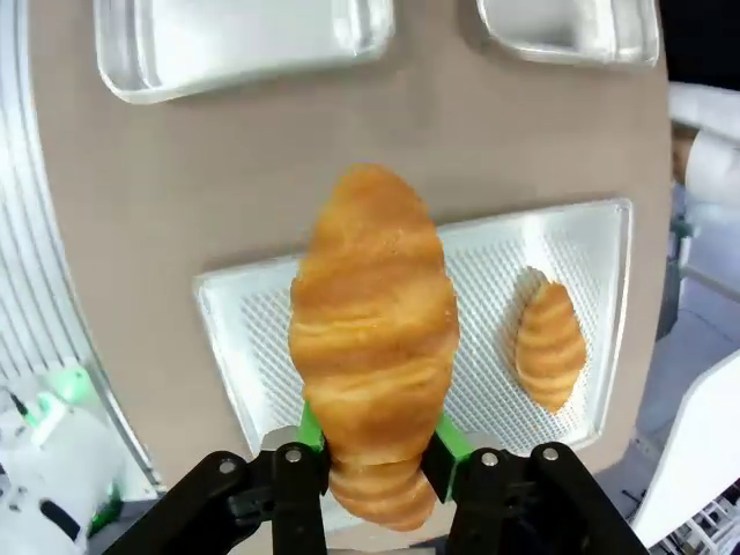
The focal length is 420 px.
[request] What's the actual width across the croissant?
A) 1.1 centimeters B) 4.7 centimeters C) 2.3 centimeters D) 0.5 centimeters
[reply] B
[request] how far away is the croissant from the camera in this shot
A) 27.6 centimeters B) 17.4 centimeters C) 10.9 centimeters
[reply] C
